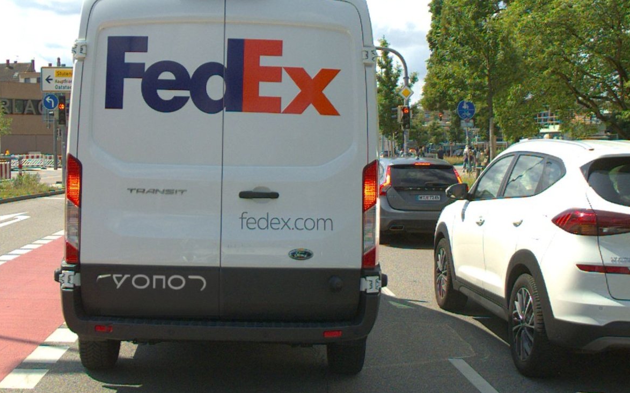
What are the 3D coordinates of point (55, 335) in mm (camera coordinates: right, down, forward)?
(-2162, 1103, 7130)

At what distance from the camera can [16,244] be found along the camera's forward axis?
13577 mm

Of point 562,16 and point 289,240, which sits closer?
point 289,240

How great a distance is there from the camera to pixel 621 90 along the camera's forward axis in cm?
3352

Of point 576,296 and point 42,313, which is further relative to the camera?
point 42,313

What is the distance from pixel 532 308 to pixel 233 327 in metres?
2.32

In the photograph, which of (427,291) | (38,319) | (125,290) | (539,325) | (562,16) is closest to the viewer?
(125,290)

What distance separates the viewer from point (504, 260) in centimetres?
702

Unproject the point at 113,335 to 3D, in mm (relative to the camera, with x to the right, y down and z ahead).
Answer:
(-1177, 775, 5035)

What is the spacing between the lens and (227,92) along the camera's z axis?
5.12 meters

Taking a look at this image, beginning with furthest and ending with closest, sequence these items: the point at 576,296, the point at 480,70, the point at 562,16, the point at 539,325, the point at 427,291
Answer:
the point at 562,16, the point at 480,70, the point at 427,291, the point at 539,325, the point at 576,296

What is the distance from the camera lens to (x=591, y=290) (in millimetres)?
5691

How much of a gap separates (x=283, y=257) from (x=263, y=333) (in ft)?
1.43

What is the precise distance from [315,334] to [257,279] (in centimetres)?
46

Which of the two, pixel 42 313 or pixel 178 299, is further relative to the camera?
pixel 42 313

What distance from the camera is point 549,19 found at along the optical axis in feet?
99.6

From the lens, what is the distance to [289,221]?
5.16 m

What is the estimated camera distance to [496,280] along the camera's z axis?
7.22 meters

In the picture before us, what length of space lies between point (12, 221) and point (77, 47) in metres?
13.4

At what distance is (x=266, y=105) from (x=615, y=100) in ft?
103

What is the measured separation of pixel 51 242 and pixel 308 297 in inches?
392

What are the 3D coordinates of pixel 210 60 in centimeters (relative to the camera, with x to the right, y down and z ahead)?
(-63, -78, 518)

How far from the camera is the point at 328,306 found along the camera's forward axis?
203 inches
